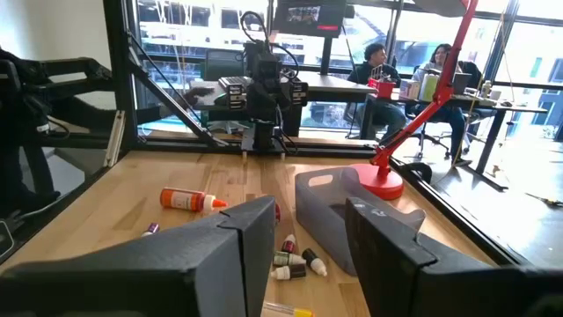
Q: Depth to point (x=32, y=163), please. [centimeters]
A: 70.3 centimeters, roughly.
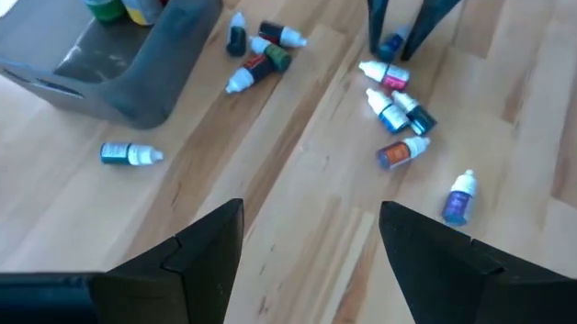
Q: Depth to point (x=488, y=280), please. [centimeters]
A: 5.7 centimeters, roughly.
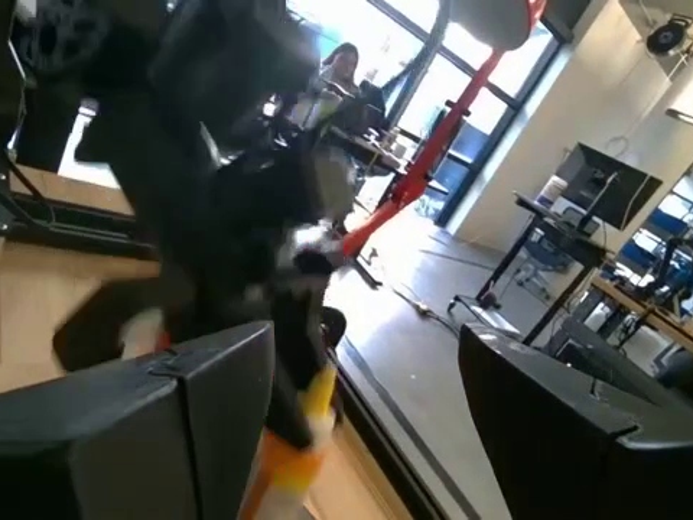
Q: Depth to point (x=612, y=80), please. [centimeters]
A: 465.3 centimeters, roughly.
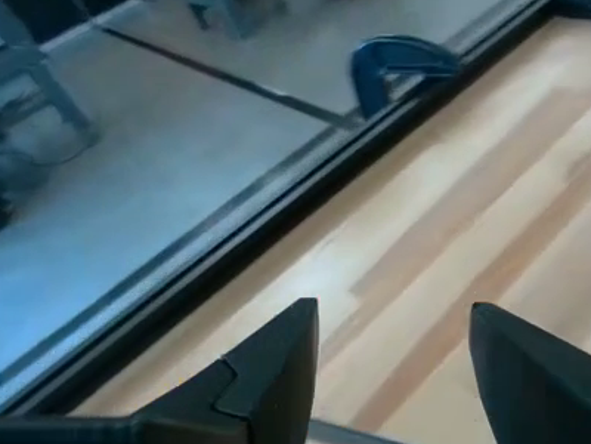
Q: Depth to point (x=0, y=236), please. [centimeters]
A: 231.2 centimeters, roughly.
